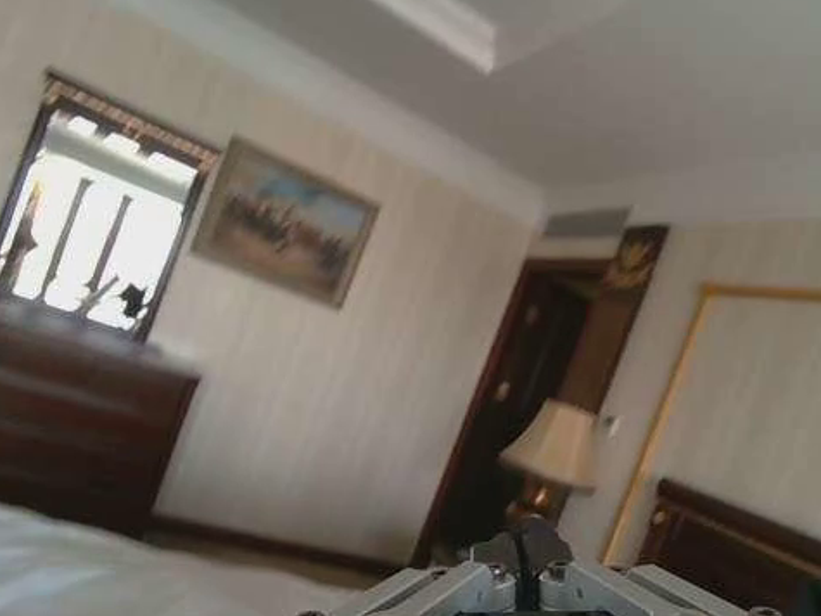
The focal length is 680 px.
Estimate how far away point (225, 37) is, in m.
3.036
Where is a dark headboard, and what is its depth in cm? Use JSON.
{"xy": [742, 556], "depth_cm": 213.3}
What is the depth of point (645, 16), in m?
1.999
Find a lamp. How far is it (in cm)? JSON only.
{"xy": [553, 452], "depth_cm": 268.7}
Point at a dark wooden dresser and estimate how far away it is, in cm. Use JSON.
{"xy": [54, 421], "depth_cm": 263.9}
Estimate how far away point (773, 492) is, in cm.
215.4
